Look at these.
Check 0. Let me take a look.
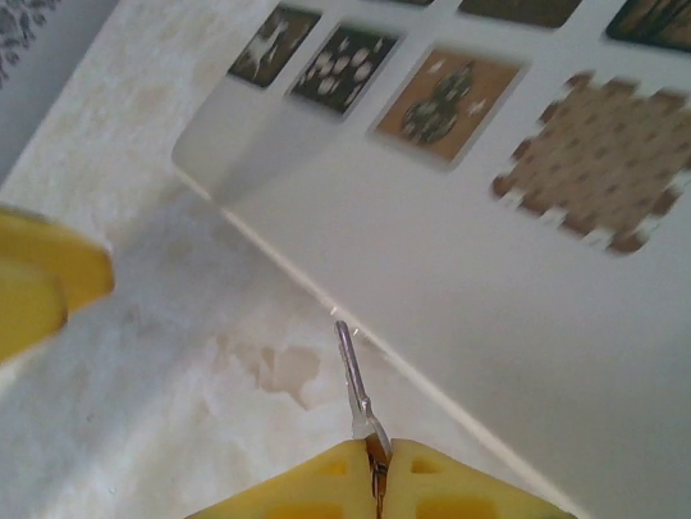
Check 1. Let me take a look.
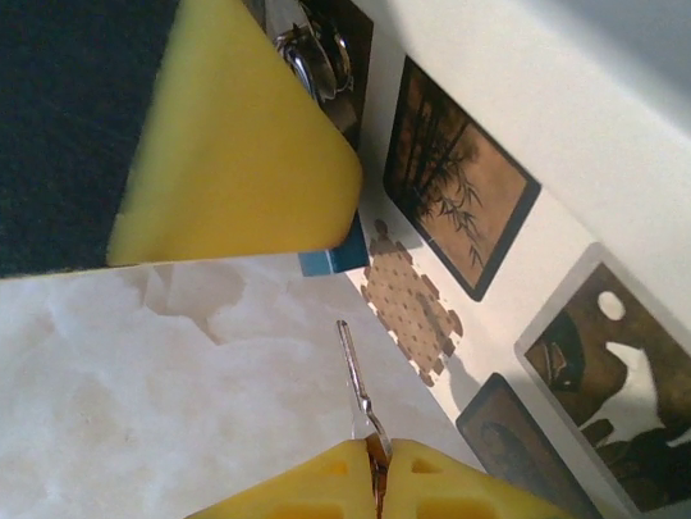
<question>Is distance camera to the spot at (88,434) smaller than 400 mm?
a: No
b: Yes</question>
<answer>b</answer>
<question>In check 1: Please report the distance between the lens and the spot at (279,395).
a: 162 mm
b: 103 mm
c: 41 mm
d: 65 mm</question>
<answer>a</answer>
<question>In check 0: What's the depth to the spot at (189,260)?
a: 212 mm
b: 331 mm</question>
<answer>b</answer>
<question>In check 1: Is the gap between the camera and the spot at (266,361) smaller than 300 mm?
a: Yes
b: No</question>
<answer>a</answer>
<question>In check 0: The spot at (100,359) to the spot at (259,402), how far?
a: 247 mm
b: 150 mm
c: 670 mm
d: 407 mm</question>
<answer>b</answer>
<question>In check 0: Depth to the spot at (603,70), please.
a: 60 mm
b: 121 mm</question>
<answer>b</answer>
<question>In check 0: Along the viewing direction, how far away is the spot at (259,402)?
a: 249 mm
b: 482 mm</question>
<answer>a</answer>
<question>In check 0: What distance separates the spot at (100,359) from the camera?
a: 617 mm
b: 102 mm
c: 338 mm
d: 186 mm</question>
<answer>c</answer>
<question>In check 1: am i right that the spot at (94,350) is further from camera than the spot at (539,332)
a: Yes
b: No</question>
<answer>a</answer>
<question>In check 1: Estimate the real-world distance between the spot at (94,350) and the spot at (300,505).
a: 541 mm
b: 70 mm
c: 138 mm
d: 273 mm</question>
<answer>c</answer>
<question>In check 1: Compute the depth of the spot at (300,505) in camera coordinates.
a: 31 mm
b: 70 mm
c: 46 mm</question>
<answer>b</answer>
